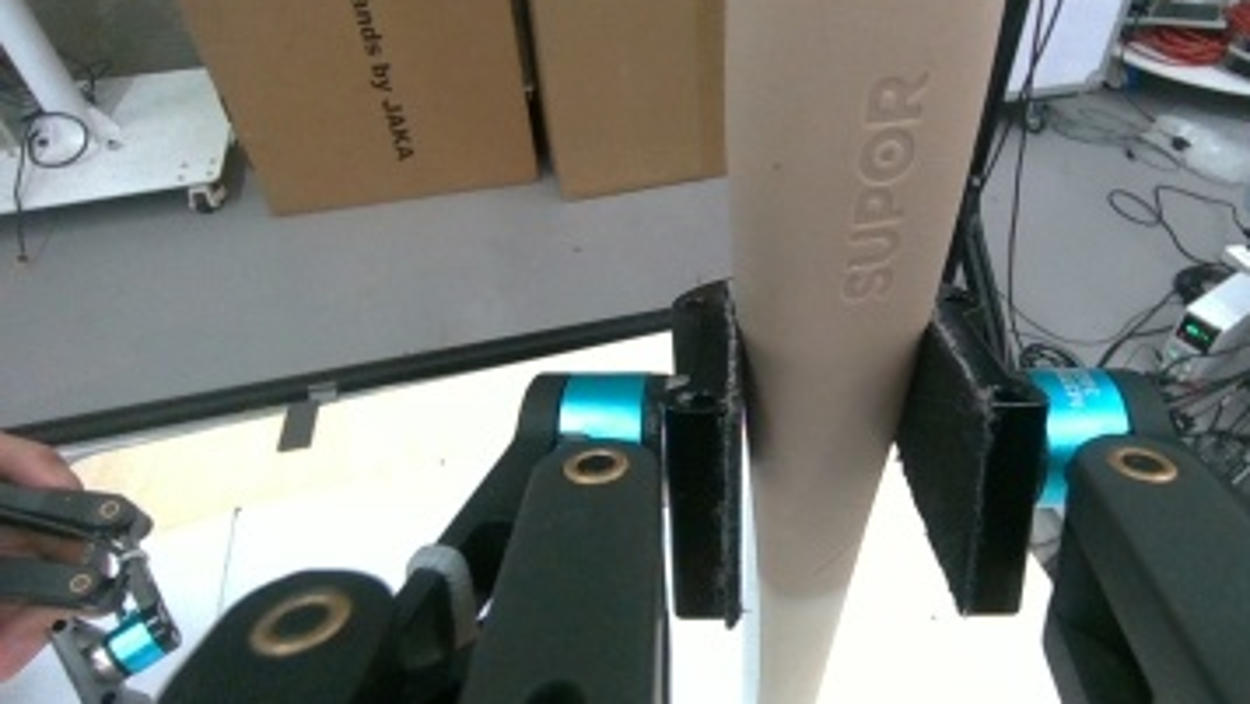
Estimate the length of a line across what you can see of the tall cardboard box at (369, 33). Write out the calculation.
Actual span ≈ 60.9 cm
Edges: (204, 56), (510, 15)
Span in the image = sqrt((510 - 204)^2 + (56 - 15)^2) = 309 px
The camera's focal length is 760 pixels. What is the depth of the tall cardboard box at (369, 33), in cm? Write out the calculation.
Depth = focal length * actual span / span in the image = 760 * 60.9 / 309 = 149.8 cm
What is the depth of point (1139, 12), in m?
2.412
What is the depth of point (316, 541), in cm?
46.1
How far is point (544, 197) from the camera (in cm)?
193.0
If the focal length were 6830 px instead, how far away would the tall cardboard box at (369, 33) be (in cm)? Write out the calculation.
Depth = focal length * actual span / span in the image = 6830 * 60.9 / 309 = 1346.1 cm
